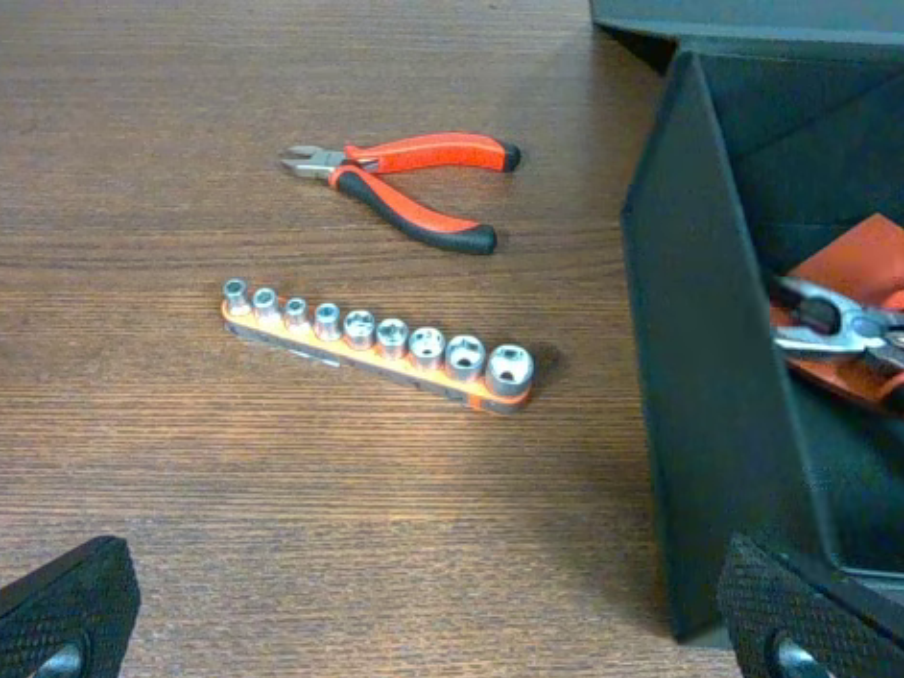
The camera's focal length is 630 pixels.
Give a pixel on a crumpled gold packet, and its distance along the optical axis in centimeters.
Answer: Not in this picture.
Point to a socket rail, then give the depth in centimeters.
Answer: [375, 344], 23.2 centimetres
